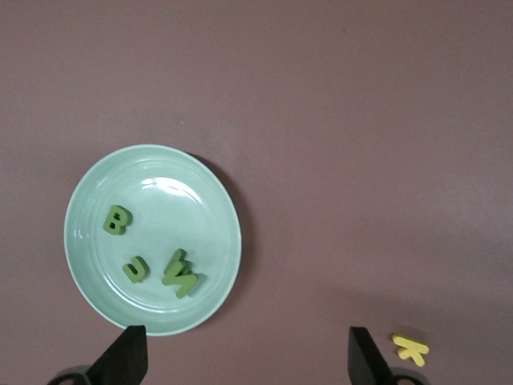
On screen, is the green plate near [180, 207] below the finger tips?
no
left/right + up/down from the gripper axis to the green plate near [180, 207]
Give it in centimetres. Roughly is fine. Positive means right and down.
-8, -5
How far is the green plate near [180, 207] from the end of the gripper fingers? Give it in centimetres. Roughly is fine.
23
